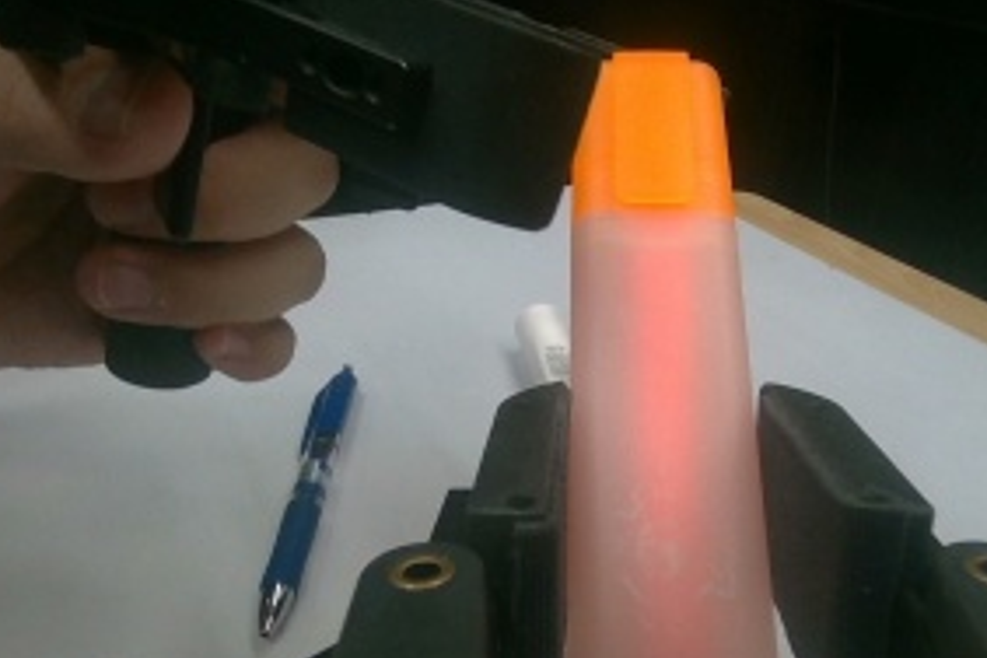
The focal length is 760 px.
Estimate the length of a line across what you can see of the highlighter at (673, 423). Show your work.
True size ≈ 2.1 cm
Edge pixels: (572, 423), (750, 423)
Apparent size = 750 - 572 = 178 px
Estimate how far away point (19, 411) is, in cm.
30.7
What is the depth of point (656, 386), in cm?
8.9
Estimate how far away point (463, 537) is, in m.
0.071
